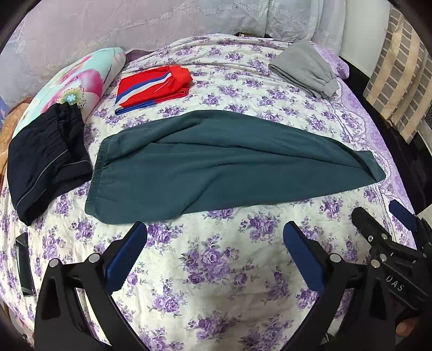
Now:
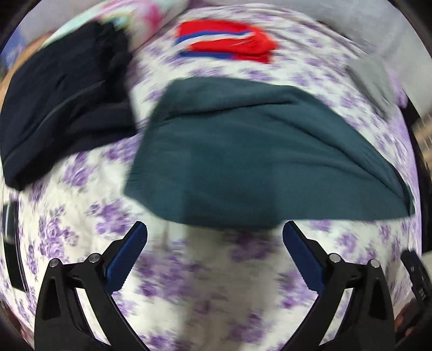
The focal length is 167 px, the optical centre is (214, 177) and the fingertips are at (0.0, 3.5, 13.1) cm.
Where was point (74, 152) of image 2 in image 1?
[59, 194]
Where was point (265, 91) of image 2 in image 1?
[168, 125]
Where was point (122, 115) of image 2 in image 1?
[83, 166]
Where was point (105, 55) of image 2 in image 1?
[66, 130]
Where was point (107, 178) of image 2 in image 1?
[79, 206]
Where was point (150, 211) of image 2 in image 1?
[100, 221]
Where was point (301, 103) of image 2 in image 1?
[203, 122]
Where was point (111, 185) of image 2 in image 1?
[81, 210]
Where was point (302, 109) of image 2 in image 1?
[203, 126]
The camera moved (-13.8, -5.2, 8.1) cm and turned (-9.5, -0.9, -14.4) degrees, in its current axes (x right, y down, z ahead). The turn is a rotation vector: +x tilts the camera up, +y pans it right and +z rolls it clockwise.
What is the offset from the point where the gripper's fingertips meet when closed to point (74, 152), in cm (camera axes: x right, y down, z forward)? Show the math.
In image 1: (59, 194)
Lens distortion: too large to triangulate
Estimated depth ≈ 15.1 cm
Right of the camera ≈ -17.4 cm
Down from the camera ≈ -3.2 cm
From the fingertips = (right, down, depth) - fingertips = (-17.4, -3.2, 15.1) - (0.0, 3.5, 13.1) = (-17.4, -6.7, 2.0) cm
Between the fingers? no
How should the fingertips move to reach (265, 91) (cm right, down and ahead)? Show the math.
In image 1: (168, 125)
Lens distortion: too large to triangulate
Estimated depth ≈ 22.6 cm
Right of the camera ≈ 7.8 cm
Down from the camera ≈ -13.4 cm
From the fingertips = (right, down, depth) - fingertips = (7.8, -13.4, 22.6) - (0.0, 3.5, 13.1) = (7.8, -16.9, 9.5) cm
Between the fingers? no
